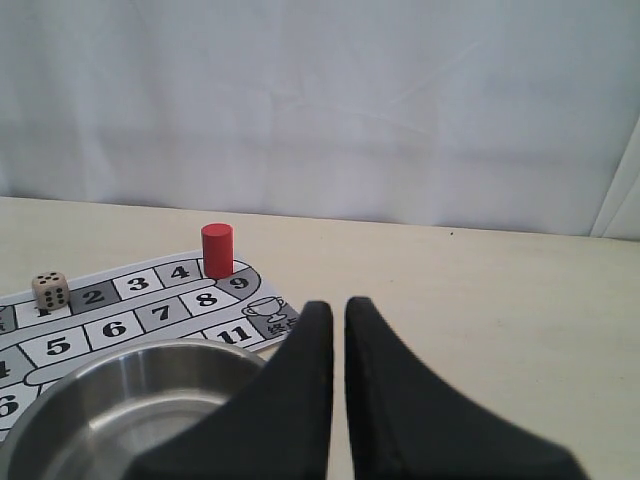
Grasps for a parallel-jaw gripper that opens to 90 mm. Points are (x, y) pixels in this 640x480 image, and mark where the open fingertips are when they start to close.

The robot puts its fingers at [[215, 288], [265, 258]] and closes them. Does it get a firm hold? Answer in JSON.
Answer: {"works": false, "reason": "misses"}

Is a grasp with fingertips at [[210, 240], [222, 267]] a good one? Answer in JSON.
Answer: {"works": true}

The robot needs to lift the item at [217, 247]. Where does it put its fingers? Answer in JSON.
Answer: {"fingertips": [[193, 254], [242, 251]]}

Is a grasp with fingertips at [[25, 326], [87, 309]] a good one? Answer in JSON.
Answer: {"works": false, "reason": "misses"}

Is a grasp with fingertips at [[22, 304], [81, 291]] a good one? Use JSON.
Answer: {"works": true}

